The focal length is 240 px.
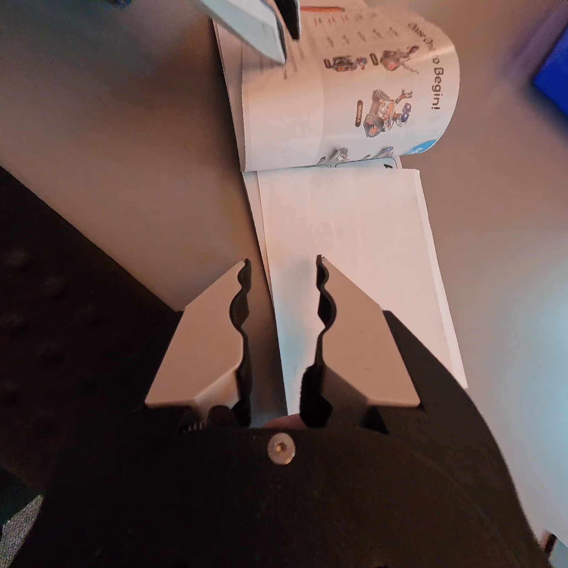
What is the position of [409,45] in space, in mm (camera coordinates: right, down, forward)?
(75, -142, 142)

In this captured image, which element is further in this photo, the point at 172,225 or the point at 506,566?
the point at 172,225

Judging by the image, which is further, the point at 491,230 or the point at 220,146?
the point at 491,230

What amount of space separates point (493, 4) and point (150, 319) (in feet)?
1.396

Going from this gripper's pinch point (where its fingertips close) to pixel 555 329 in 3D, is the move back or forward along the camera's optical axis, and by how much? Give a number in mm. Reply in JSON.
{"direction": "forward", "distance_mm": 45}

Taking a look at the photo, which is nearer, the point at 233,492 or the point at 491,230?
the point at 233,492

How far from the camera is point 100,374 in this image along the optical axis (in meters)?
0.121

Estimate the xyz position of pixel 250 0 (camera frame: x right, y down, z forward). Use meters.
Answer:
(-0.015, -0.126, 0.106)

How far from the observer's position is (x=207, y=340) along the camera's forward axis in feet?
0.260

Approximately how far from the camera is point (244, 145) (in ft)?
0.503

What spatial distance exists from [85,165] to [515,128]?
354 millimetres

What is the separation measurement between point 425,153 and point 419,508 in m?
0.236

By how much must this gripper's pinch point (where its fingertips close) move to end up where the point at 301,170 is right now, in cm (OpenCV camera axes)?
(1.2, -6.8, 2.3)

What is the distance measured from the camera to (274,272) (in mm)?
162

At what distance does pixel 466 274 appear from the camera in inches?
7.46

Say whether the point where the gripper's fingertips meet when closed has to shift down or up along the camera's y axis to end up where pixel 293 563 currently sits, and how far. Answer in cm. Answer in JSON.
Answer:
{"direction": "down", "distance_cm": 5.7}

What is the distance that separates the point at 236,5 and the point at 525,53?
311mm

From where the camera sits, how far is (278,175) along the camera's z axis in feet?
0.563

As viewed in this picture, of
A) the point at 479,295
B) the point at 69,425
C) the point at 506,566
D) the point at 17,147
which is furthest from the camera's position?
the point at 479,295

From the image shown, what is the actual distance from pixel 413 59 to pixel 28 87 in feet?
0.779

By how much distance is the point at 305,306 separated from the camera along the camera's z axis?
162mm

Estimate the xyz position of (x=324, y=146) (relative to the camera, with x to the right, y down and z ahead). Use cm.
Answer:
(2.5, -8.6, 14.9)

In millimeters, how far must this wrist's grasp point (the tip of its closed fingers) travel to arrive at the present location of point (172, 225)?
77

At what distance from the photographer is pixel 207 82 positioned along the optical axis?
17.3cm

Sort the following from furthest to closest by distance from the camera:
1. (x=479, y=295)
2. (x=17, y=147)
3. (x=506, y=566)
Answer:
(x=479, y=295) > (x=17, y=147) > (x=506, y=566)

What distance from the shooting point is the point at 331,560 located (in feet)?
0.120
